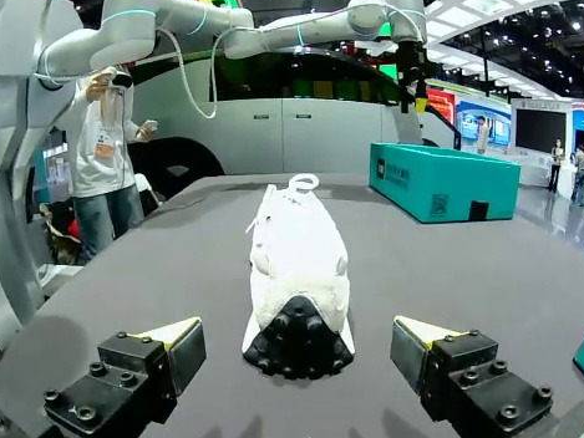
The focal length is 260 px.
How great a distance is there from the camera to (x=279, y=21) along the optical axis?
62.1cm

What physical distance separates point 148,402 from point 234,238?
39.1 cm

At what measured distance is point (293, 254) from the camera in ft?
0.549

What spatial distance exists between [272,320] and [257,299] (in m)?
0.020

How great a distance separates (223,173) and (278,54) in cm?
139.4

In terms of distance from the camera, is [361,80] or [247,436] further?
[361,80]

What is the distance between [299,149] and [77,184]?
211.3 centimetres

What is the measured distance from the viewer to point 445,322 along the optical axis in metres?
0.220

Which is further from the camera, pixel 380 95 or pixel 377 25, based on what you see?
pixel 380 95

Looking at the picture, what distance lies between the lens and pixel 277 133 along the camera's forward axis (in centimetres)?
256.8

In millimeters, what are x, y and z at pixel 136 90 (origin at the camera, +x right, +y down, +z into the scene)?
(-1735, -1454, 2321)

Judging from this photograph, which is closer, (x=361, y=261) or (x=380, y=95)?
(x=361, y=261)

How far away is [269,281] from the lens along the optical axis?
166 millimetres

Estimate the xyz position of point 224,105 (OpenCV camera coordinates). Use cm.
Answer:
(-68.2, -116.1, 244.9)

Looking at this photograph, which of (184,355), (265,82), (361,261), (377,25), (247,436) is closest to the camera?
(184,355)

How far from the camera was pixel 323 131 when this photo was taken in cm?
255.9

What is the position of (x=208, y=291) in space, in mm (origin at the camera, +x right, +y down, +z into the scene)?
(-99, 85, 292)

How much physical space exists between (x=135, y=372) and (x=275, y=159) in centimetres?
268.2

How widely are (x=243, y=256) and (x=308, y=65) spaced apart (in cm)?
266.2

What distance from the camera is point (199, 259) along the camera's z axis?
371 millimetres

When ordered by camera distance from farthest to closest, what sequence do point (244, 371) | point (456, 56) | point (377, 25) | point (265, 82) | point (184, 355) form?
point (456, 56) → point (265, 82) → point (377, 25) → point (244, 371) → point (184, 355)

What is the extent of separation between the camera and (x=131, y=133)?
3.602ft

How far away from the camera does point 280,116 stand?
2.502 m
